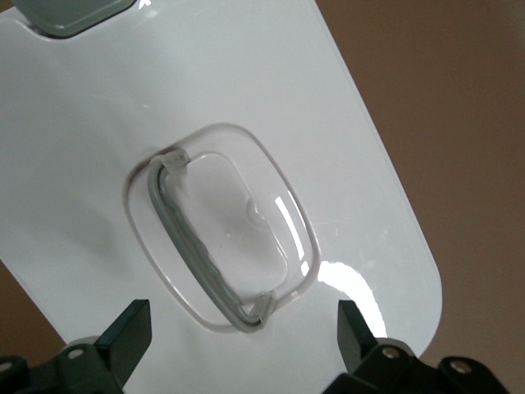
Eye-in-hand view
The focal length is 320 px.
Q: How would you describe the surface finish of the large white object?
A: Smooth and glossy
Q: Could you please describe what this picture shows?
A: A clear plastic lid with a grey handle rests on a glossy white surface above a brown background, with black gripper fingers visible at the bottom.
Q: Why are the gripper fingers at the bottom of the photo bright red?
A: They are black, not red.
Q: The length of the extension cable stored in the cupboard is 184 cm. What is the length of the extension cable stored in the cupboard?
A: The extension cable is 184 cm long.
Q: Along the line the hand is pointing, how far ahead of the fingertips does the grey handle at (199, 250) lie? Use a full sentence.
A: In the gripper's forward direction, the gap from the tips to the grey handle at (199, 250) measures 7 cm.
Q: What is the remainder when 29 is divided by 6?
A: The remainder is 5.
